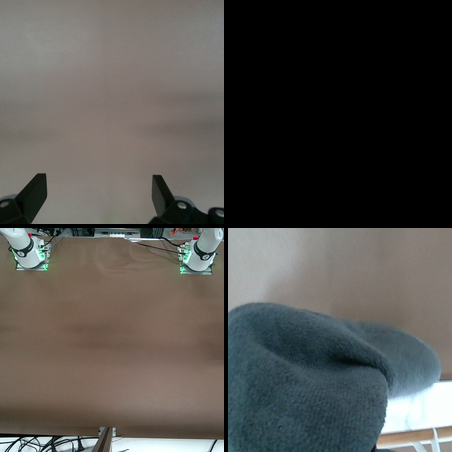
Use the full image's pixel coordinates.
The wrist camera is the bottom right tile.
How far does the towel at x=303, y=392 lie from the point of view of this shot? Answer: 11.4 cm
Measured from the camera, is point x=376, y=376 farther than point x=309, y=430? Return a boolean. Answer: true
If I'm looking through this camera, how far away is point x=332, y=381? Answer: 12.1 cm
Point x=280, y=326 — depth? Answer: 13.2 cm
what is distance of point x=240, y=403 to the camera Answer: 11.4 cm
So is point x=335, y=315 further from the camera than 17 cm, would you say? Return a boolean. Answer: true
Point x=377, y=300 — depth? Answer: 38.3 cm
